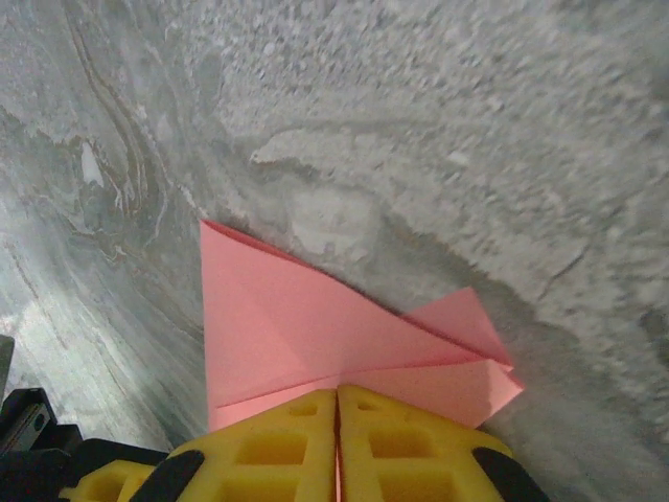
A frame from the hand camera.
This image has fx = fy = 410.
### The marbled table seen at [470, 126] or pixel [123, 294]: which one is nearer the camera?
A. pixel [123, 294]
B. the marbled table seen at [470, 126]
B. the marbled table seen at [470, 126]

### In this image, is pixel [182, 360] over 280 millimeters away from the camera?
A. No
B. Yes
A. No

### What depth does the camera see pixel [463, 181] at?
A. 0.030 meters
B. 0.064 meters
B. 0.064 meters

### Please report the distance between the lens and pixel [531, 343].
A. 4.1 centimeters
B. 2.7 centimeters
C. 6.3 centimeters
C. 6.3 centimeters

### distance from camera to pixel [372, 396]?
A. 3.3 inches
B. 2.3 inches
A. 3.3 inches

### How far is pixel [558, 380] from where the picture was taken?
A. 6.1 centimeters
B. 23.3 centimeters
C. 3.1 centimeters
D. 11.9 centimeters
A. 6.1 centimeters

